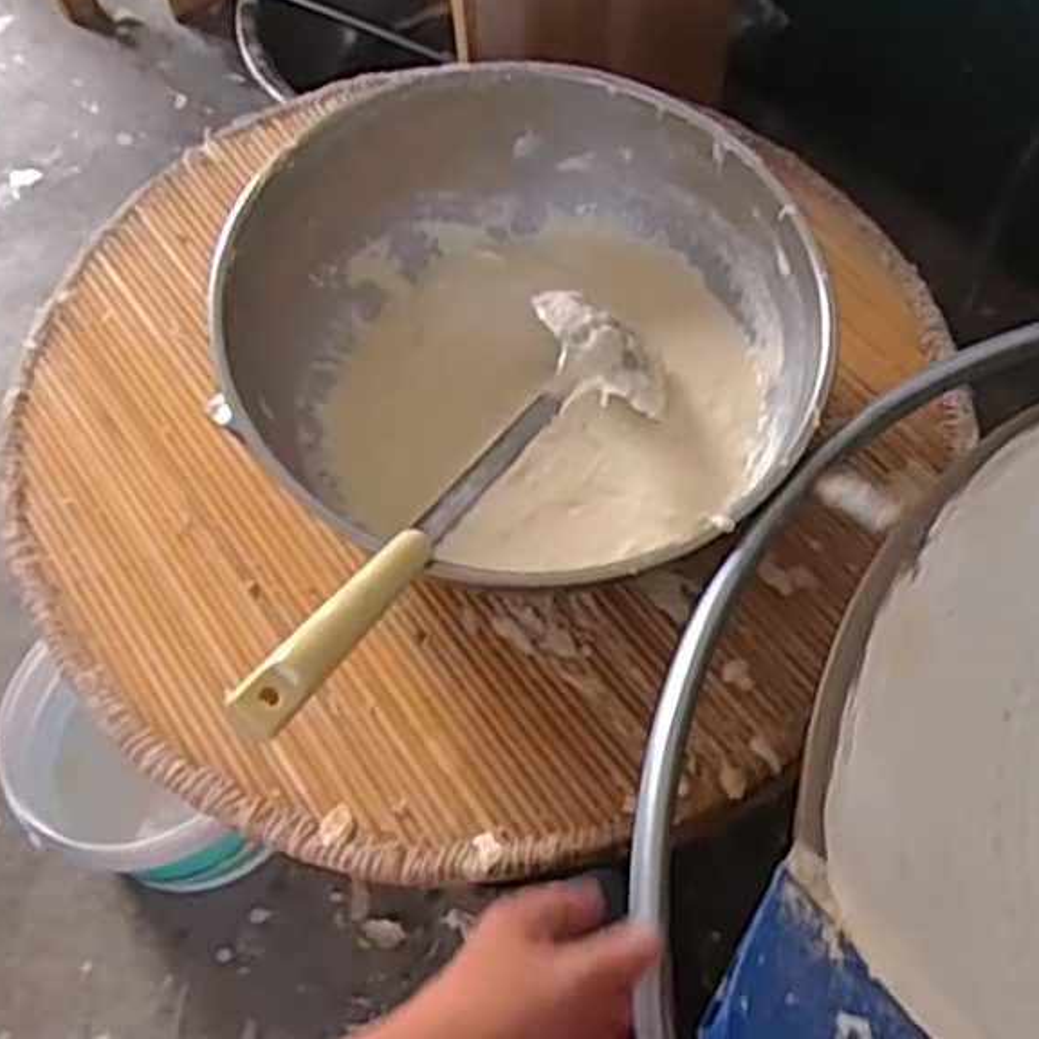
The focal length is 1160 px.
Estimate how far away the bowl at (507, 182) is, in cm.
71.7
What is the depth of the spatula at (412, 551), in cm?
61.8
